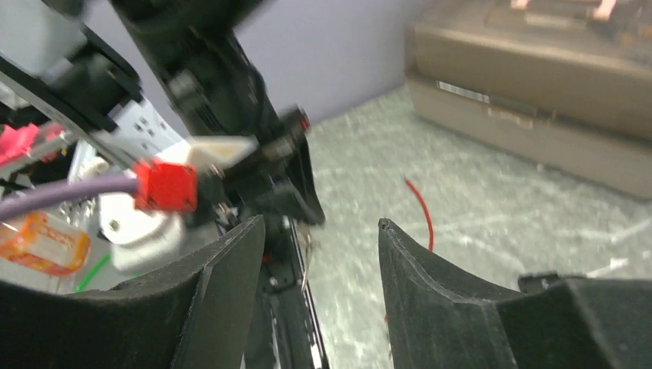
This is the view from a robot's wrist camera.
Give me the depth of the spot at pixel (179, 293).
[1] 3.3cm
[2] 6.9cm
2

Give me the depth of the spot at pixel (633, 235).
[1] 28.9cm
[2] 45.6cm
2

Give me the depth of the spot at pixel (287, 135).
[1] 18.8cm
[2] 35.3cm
1

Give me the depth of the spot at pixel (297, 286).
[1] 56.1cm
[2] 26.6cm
1

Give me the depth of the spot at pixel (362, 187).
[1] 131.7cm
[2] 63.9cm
2

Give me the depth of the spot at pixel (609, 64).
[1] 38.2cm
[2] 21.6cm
1

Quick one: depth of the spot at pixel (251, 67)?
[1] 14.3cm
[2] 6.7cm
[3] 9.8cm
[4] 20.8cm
4

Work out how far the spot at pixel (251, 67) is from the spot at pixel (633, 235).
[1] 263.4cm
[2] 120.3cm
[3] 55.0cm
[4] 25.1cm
3

